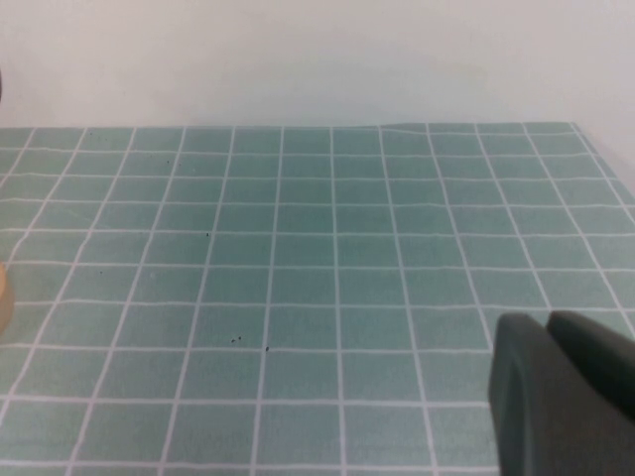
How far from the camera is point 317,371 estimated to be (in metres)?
0.338

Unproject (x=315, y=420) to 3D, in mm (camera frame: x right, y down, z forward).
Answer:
(3, 91, 310)

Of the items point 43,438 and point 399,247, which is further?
point 399,247

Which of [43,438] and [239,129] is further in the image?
[239,129]

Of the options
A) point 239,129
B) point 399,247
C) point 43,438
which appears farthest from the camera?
point 239,129

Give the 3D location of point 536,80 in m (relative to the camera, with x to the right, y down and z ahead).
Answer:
(0.216, -0.156, 0.575)

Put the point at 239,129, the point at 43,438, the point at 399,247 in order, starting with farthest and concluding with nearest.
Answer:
the point at 239,129
the point at 399,247
the point at 43,438

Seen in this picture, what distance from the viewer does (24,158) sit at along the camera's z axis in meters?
0.532

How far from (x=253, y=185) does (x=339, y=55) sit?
0.511 ft

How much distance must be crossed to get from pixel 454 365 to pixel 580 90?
1.209 feet

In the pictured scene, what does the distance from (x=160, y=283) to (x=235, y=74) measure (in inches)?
10.04

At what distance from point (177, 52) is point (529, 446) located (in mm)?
538

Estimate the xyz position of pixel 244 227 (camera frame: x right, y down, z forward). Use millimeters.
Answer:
(-49, -13, 453)

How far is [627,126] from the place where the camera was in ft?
1.990

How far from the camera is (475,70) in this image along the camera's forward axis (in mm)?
569

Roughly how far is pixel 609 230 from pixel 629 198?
0.060m

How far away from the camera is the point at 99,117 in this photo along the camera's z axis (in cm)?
58.7

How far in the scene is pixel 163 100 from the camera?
1.901ft

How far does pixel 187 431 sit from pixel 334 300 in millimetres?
126

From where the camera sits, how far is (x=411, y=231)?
0.455 metres

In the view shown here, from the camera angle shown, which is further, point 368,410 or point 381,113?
point 381,113

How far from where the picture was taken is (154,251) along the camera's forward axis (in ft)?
1.385

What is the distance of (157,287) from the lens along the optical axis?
39.1cm
